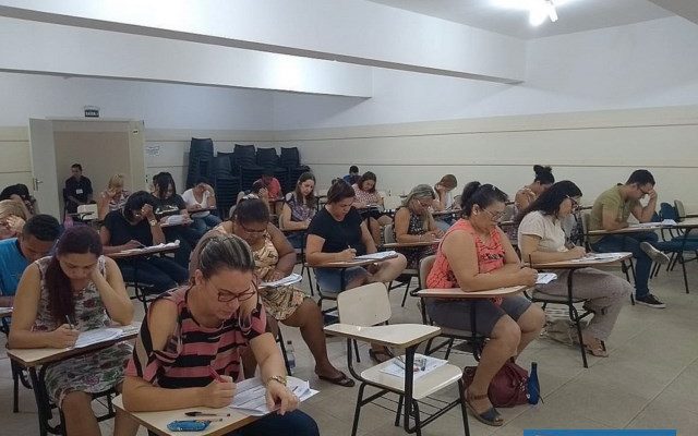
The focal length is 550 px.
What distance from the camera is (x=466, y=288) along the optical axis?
2.90 m

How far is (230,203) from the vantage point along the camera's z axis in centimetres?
1100

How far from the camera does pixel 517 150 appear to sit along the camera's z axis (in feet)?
27.2

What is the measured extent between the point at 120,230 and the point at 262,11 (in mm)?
2291

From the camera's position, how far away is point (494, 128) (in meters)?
8.55

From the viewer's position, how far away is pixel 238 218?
320 centimetres

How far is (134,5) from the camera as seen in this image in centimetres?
429

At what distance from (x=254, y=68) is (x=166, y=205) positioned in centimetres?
261

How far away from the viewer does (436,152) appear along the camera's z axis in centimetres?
939

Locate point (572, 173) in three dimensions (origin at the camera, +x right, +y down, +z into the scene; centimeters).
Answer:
(312, -62, 775)

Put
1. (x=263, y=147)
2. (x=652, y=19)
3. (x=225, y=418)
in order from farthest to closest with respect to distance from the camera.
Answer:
1. (x=263, y=147)
2. (x=652, y=19)
3. (x=225, y=418)

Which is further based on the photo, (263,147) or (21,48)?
(263,147)

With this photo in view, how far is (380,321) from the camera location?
2.89 m

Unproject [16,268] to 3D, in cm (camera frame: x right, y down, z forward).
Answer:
(-183, 28, 305)

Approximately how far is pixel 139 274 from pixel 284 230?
174cm

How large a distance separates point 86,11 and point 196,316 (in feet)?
10.9

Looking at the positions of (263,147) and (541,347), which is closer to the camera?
(541,347)

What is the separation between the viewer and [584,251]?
146 inches

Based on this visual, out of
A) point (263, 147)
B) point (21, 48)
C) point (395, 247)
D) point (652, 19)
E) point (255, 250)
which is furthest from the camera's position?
point (263, 147)

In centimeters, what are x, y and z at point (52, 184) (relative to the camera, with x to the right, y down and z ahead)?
(-469, -53, 877)

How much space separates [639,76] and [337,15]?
4.13 metres

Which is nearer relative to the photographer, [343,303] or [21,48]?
[343,303]

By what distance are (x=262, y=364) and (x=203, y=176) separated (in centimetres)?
949
